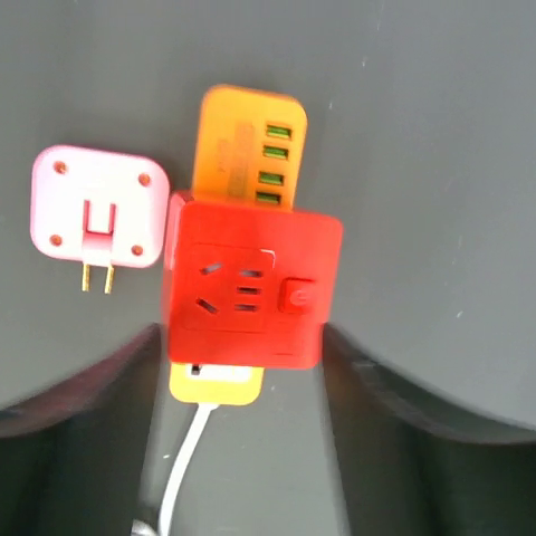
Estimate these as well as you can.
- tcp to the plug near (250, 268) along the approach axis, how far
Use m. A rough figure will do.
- 0.02 meters
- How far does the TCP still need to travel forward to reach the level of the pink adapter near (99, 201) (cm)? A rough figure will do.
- 8 centimeters
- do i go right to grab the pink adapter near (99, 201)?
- no
